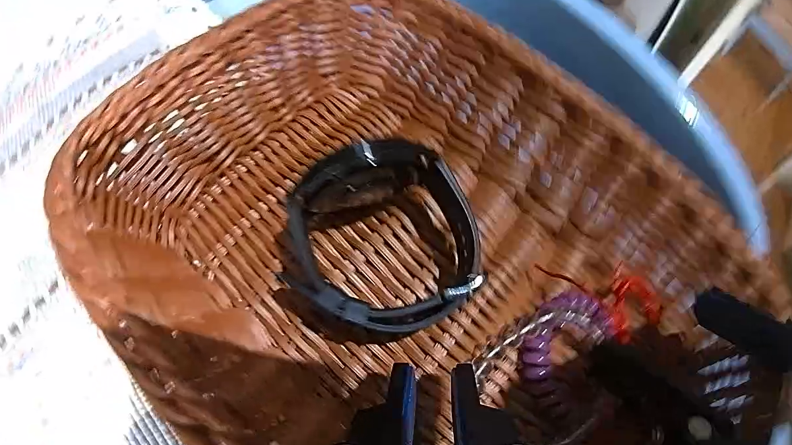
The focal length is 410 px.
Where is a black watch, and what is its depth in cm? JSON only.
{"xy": [359, 175], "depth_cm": 12.6}
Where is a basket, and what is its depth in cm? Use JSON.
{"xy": [168, 190], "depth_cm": 14.4}
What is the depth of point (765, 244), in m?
0.158
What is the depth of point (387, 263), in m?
0.156
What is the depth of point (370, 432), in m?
0.082
